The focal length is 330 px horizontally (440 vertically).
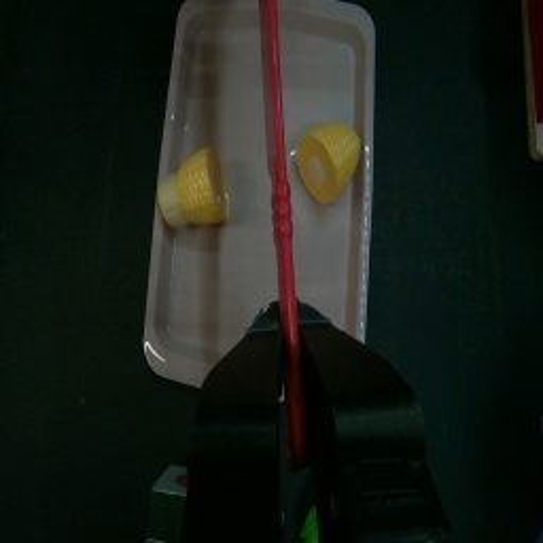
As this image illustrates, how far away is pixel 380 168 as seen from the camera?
245mm

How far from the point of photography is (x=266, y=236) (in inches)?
9.18

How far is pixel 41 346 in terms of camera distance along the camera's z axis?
22.0 cm

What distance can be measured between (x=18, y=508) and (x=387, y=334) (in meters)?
0.250

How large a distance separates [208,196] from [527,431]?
0.236 meters

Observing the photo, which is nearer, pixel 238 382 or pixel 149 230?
pixel 238 382

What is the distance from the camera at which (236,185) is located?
238 mm

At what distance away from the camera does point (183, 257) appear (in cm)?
23.0

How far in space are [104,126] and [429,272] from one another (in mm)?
249

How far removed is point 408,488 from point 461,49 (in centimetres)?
27.7

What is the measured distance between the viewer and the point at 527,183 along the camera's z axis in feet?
0.796

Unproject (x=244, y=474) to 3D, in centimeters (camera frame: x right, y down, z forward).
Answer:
(-0.6, 3.3, 7.1)

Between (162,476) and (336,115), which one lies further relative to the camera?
(336,115)

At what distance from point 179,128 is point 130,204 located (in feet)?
0.176

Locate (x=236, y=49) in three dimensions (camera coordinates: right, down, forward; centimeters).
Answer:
(-2.8, -12.6, 25.3)

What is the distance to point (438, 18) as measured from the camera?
26.3 cm

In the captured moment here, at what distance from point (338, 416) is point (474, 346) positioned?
195mm

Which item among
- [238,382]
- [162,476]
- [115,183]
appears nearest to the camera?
[238,382]

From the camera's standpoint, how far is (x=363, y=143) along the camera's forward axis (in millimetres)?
241

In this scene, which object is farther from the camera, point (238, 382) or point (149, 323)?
point (149, 323)

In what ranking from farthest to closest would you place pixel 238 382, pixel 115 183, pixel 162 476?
pixel 115 183, pixel 162 476, pixel 238 382

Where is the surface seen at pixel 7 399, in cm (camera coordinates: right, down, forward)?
(-17.3, 6.4, 21.5)

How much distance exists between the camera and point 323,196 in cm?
23.0
